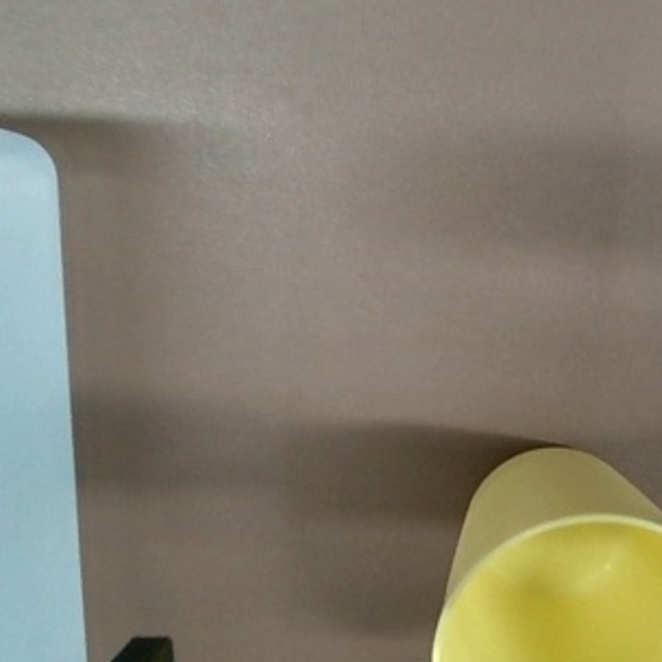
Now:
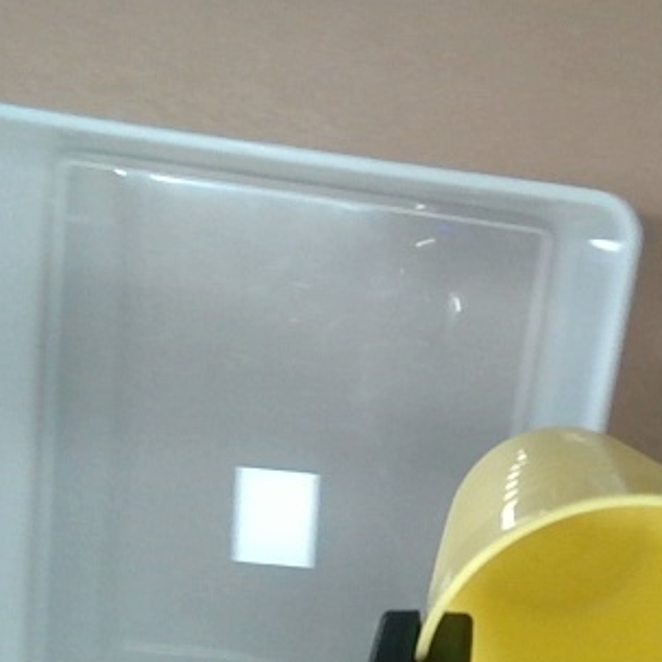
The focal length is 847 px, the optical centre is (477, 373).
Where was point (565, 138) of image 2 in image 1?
[28, 20]
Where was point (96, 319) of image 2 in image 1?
out of view
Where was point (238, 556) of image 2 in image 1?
out of view
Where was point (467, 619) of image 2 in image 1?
on the gripper
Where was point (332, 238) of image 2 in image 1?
out of view
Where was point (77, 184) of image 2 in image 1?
out of view
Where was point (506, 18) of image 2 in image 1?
out of view
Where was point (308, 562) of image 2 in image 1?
out of view
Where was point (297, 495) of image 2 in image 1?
out of view
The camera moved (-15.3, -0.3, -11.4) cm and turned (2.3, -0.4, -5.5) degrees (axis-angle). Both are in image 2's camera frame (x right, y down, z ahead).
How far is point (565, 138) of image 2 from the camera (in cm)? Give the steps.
In image 1: (28, 20)
Lens distortion: small
Corrected for the turn = (28, 20) rotated by (-2.3, 0.4, 5.5) degrees = (76, 20)
Shift in x = 76 - 565 = -489 px
Pixels from centre = 76 - 477 = -401 px
Depth = (focal length * move right - pixels from centre * move ahead) / shift = (847 * (-15.3) - (-401) * (-11.4)) / (-489) = (-12959.1 - 4571.4) / (-489) = -17530.5 / (-489) = 35.8 cm
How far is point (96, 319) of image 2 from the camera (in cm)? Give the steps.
In image 1: out of view, so can't triangulate
Estimated depth: about 36.6 cm
